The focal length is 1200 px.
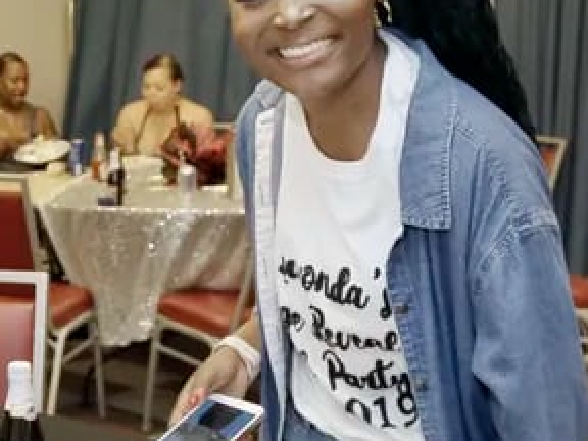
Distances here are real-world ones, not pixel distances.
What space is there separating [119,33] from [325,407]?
5.31 meters

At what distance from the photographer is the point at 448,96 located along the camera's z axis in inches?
52.5

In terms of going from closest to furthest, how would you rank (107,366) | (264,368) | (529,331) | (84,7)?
(529,331) < (264,368) < (107,366) < (84,7)

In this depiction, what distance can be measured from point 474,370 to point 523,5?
406 centimetres

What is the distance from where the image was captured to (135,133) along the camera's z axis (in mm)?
5164

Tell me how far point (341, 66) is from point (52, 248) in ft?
9.70

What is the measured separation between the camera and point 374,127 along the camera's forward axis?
4.45 feet

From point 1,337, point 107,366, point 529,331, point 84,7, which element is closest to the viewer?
point 529,331

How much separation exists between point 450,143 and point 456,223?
8cm

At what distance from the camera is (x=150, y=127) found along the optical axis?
16.9ft

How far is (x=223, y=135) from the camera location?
14.9ft

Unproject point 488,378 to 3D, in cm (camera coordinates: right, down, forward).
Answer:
(19, 16, 125)

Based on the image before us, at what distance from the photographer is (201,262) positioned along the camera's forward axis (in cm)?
381

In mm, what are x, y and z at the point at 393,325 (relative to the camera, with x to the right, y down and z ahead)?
(107, 116, 1341)

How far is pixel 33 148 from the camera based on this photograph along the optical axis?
527cm

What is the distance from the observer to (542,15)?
5.09 m

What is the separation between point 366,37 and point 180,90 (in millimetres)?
4443

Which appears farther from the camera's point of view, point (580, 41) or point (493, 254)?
point (580, 41)

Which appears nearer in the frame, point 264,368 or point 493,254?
point 493,254

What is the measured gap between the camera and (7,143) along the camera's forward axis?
5578 millimetres

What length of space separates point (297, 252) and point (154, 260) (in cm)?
239

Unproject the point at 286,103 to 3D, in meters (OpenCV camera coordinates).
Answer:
(-0.01, -0.14, 1.50)

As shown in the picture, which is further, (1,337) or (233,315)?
(233,315)
